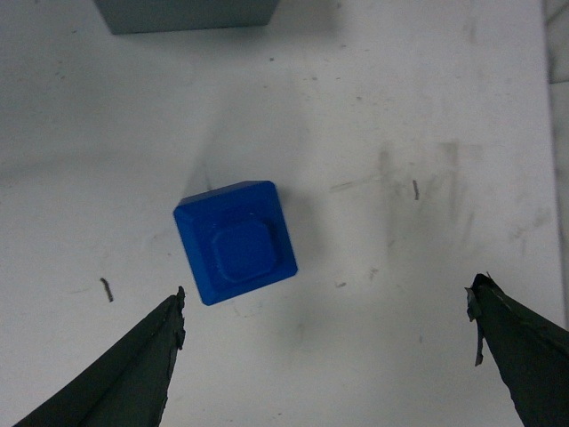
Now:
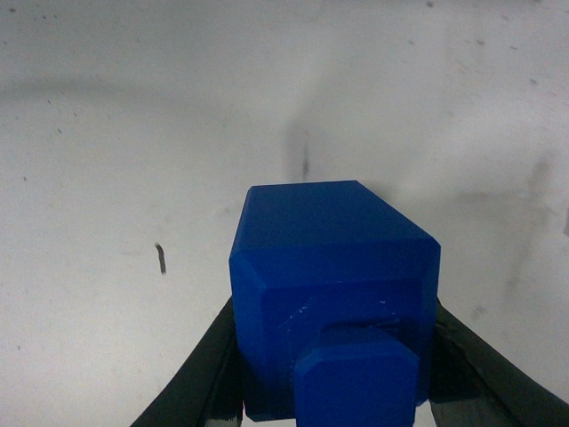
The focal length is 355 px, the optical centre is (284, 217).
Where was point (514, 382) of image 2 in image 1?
on the gripper
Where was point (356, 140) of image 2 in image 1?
[244, 163]
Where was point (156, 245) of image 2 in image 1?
[101, 279]
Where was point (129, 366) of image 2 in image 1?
hidden
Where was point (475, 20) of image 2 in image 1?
[306, 64]
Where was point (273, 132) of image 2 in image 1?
[178, 170]
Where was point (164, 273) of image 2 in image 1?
[111, 300]
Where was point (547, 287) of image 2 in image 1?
[416, 242]
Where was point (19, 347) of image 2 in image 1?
out of view
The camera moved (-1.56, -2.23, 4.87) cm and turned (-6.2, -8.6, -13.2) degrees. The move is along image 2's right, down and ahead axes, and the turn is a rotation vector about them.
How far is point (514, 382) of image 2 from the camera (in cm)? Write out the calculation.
In image 1: it moves with the camera, so can't triangulate
Depth by eye ≈ 6.5 cm
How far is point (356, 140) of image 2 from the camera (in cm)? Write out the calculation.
In image 1: (244, 163)
Lens distortion: small
With the camera's turn undone = (244, 163) rotated by (6.2, 8.6, 13.2) degrees = (315, 122)
Disparity in x = 315 - 356 = -41 px
Pixels from centre = 315 - 284 = 31 px
Depth = (focal length × move right - pixels from centre × move ahead) / disparity = (355 × (-1.56) - 31 × 4.87) / (-41) = (-553.8 - 150.97) / (-41) = -704.77 / (-41) = 17.2 cm
